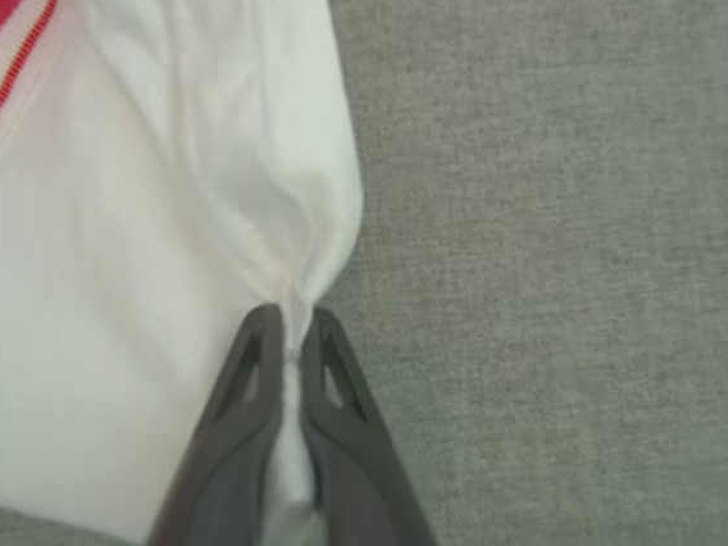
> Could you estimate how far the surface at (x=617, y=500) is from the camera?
The surface at (x=617, y=500) sits 14.7 centimeters from the camera.
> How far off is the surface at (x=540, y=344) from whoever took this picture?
The camera's distance to the surface at (x=540, y=344) comes out to 14.6 centimeters.
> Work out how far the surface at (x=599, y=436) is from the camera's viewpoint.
The camera is separated from the surface at (x=599, y=436) by 14.7 centimeters.
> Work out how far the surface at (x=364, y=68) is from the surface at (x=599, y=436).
Straight-line distance, the surface at (x=364, y=68) to the surface at (x=599, y=436): 9.6 centimeters.
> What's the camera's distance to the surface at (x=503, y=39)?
Along the camera's viewing axis, the surface at (x=503, y=39) is 14.8 centimeters out.
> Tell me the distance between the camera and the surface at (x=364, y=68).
From the lens, the surface at (x=364, y=68) is about 14.4 centimeters away.
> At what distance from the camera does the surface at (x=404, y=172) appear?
The surface at (x=404, y=172) sits 14.3 centimeters from the camera.
